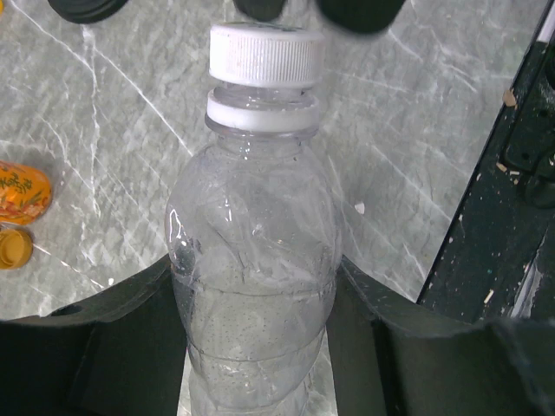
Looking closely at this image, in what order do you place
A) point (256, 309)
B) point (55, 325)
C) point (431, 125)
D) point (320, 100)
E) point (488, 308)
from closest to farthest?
1. point (55, 325)
2. point (256, 309)
3. point (488, 308)
4. point (431, 125)
5. point (320, 100)

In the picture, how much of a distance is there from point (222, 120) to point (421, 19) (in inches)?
12.61

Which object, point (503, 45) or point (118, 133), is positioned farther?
point (118, 133)

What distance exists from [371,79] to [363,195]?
4.41 inches

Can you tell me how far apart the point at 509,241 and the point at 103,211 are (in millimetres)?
368

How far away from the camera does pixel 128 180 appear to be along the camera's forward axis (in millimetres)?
342

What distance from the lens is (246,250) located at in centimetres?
9.0

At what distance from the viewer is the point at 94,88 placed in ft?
1.214

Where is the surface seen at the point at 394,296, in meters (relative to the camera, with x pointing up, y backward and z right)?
(-0.023, -0.089, 0.031)

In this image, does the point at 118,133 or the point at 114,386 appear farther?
the point at 118,133

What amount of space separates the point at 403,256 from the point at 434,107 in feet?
0.448

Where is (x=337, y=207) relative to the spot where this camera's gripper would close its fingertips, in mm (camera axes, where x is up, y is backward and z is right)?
(20, -151, 60)

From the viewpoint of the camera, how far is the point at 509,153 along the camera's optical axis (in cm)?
27.7

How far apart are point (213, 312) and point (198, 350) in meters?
0.019

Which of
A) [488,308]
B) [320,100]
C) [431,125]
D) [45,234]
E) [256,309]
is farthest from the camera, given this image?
[45,234]

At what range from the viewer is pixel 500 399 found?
0.121 ft

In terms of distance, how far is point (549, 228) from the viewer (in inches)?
10.40

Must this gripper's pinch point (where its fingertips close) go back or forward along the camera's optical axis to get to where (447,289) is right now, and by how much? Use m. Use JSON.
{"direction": "forward", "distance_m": 0.123}

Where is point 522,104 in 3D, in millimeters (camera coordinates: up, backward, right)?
(90, -287, 210)

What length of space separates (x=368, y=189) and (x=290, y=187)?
0.222m

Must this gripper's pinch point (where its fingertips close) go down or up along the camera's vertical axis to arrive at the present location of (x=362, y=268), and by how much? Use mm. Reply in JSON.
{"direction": "down", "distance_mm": 31}

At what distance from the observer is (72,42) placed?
1.272 feet

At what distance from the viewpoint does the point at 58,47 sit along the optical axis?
39.0cm

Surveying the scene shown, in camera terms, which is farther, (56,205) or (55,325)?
(56,205)

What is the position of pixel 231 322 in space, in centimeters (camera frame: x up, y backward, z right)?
(-3.2, -9.6, -1.3)

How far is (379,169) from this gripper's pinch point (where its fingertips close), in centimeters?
18.7

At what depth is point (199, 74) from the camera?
0.350m
